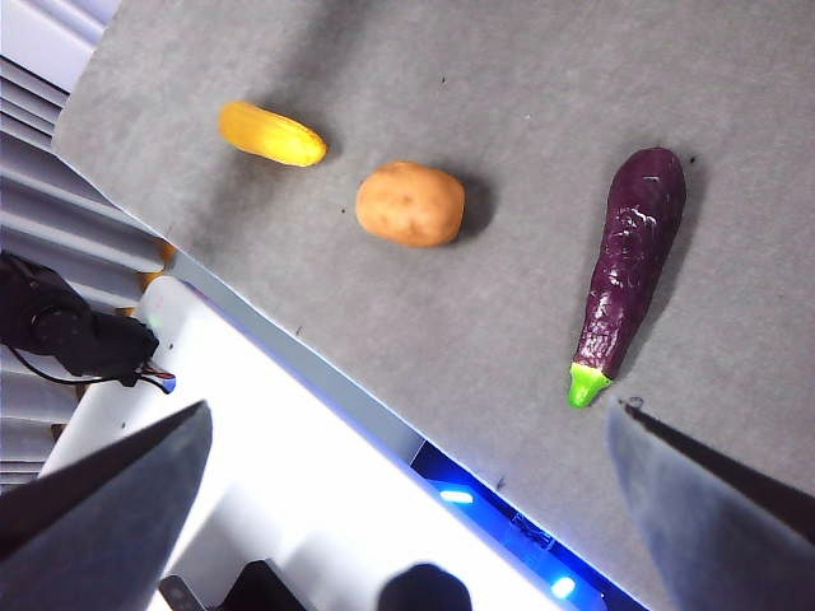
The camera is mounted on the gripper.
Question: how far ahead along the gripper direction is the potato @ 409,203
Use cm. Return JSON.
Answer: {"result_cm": 29.3}

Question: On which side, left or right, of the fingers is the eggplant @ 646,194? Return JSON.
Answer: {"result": "right"}

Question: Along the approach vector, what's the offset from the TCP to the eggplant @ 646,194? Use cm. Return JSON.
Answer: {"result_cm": 23.1}

